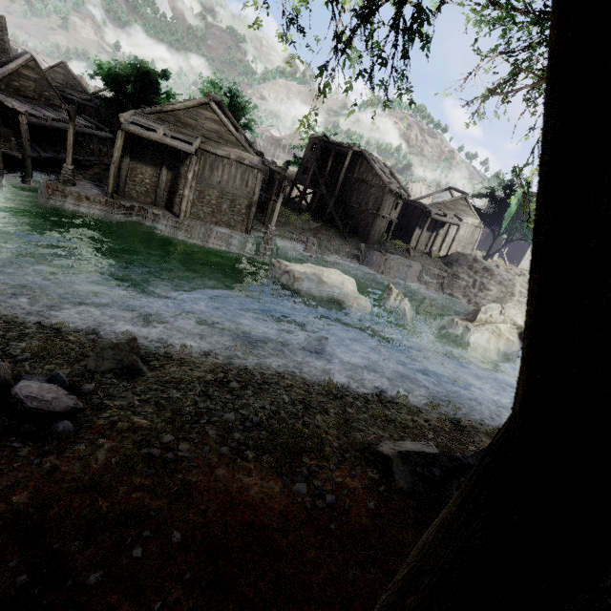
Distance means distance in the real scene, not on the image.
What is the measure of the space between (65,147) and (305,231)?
2347 centimetres

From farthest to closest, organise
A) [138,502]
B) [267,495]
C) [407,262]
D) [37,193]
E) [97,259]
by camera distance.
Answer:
[407,262] > [37,193] > [97,259] > [267,495] > [138,502]

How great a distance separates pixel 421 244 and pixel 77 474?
43429 millimetres

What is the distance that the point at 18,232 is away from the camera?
49.2ft

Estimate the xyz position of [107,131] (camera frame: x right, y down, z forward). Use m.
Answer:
(-19.97, -17.56, 30.80)

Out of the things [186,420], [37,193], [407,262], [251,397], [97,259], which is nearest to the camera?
[186,420]

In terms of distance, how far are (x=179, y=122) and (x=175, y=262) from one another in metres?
11.6

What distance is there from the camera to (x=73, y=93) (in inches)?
1704

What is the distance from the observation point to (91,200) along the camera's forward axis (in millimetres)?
20344

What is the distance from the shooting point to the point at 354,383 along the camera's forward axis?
9578mm

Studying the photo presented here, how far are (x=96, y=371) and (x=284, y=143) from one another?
77.2 metres

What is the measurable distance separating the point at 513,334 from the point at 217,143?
24110mm

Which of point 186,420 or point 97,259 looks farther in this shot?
point 97,259

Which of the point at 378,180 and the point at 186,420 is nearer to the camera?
the point at 186,420

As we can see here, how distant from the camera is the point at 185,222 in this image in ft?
72.6

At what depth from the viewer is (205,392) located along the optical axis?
6.58 meters

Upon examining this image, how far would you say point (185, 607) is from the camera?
274cm

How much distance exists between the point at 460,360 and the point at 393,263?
1662cm

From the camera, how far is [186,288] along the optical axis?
47.8 ft

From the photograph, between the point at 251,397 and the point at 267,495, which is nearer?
the point at 267,495

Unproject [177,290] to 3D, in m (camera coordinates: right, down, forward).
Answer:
(-5.87, -0.68, 13.98)

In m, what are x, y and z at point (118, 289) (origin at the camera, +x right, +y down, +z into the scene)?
(-7.42, -0.63, 12.15)

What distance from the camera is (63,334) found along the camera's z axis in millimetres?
7559
